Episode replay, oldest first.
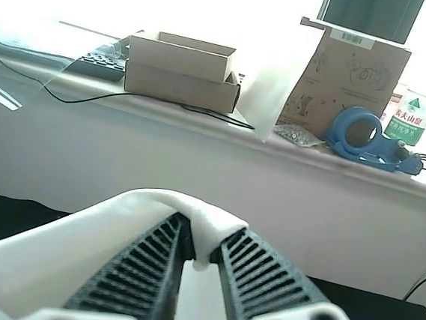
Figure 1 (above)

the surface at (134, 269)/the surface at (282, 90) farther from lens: surface at (282, 90)
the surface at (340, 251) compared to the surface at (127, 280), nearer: surface at (127, 280)
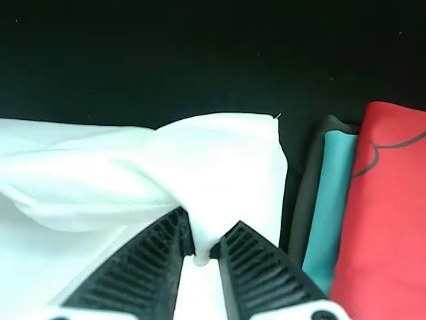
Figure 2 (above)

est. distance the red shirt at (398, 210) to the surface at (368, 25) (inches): 5.6
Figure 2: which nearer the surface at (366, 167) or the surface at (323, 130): surface at (366, 167)
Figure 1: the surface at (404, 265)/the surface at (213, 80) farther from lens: surface at (404, 265)
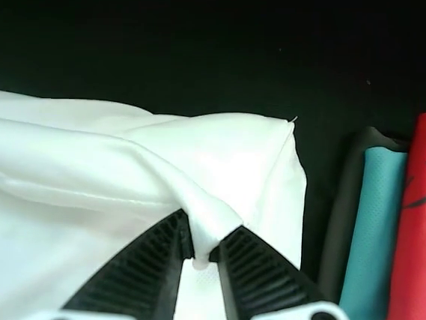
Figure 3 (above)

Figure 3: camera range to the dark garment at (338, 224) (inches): 7.2
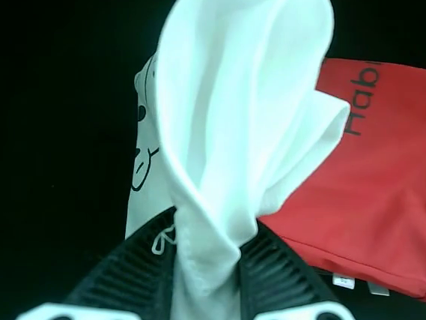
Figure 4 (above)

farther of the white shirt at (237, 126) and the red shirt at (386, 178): red shirt
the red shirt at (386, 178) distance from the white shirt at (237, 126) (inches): 6.1
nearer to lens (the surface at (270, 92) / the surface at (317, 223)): surface at (270, 92)
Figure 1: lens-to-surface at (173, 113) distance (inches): 22.0
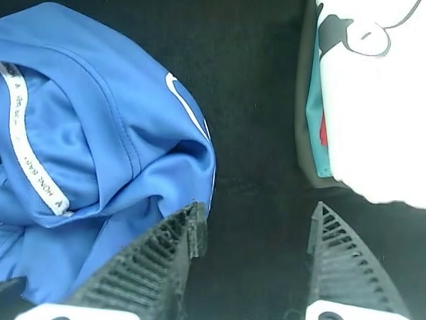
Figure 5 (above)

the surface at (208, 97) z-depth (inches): 10.5
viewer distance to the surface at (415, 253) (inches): 10.0
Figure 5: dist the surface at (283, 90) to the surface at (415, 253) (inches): 6.2
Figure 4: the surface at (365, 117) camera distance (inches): 9.3
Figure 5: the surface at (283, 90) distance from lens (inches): 10.3
